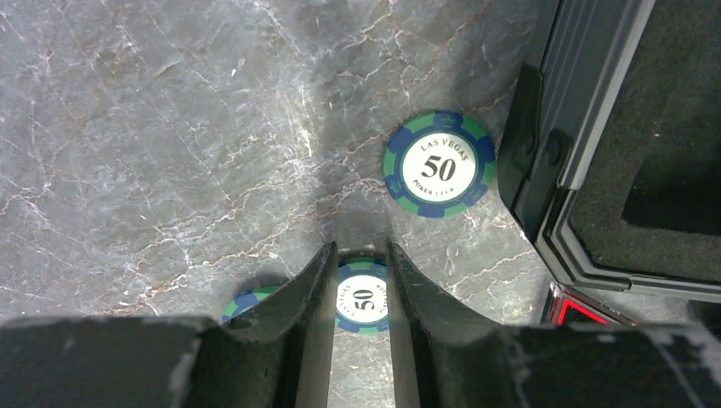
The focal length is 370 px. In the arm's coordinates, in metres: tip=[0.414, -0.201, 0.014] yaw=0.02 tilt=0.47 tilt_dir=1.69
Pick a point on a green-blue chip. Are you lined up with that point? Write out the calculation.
Green-blue chip: pixel (364, 298)
Spot straight below the gripper: (361, 248)
Offset right in the image ≈ 0.001 m
Offset up in the image ≈ -0.025 m
Image right, in the arm's axes = (cos(yaw), sin(yaw)) = (cos(0.02), sin(0.02)) = (1.000, 0.020)
Image up, in the arm's axes = (-sin(yaw), cos(yaw)) = (-0.020, 1.000)
Move = offset right × image right + offset up × image up = 0.001 × (1.000, 0.020) + (-0.025) × (-0.020, 1.000) = (0.002, -0.025) m
New position = tip + move = (0.414, -0.201) + (0.002, -0.025) = (0.416, -0.226) m
Length of the move = √(0.002² + (-0.025)²) = 0.025 m
Lined up (within 0.02 m)? 0.025 ≥ 0.02, so no
